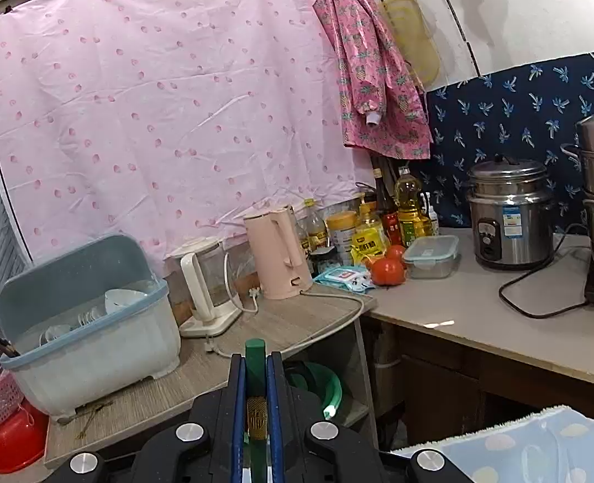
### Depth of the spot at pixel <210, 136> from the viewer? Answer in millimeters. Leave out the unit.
965

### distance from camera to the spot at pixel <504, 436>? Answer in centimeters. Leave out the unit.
35.7

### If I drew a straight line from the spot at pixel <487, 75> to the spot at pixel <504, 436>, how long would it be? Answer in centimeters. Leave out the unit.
99.5

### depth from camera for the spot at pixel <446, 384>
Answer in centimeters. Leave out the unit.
81.1

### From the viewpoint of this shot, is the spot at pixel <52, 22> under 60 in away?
yes

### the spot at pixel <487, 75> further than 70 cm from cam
yes

